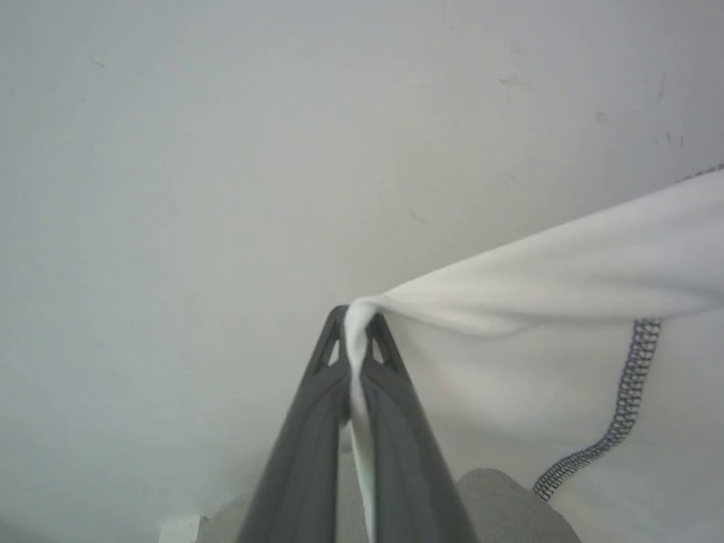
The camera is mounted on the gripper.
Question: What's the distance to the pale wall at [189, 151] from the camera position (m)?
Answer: 0.329 meters, roughly.

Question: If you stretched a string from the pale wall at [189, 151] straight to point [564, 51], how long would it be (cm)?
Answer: Around 34.0 centimeters, point to point.

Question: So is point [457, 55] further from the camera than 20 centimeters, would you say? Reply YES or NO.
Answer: YES

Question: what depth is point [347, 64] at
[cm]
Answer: That's 30.5 centimeters.

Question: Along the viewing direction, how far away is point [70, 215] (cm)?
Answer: The camera is 34.5 centimeters from point [70, 215].

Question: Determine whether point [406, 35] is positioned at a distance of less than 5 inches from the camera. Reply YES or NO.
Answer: NO

